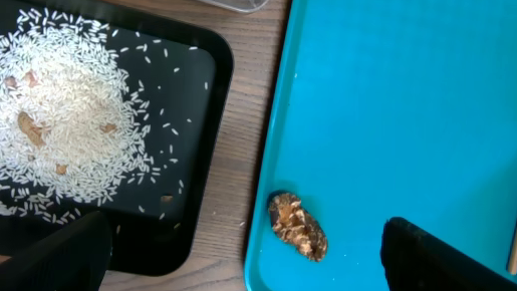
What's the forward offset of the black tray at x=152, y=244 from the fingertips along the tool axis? To be level with the black tray at x=152, y=244, the gripper must still advance 0.125 m.
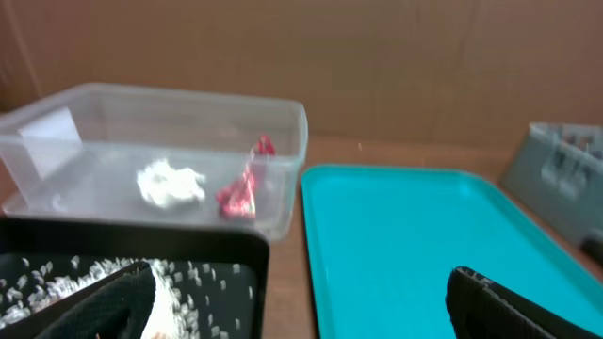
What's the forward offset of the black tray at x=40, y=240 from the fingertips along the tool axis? To be level with the black tray at x=40, y=240, the gripper must still advance 0.158 m.
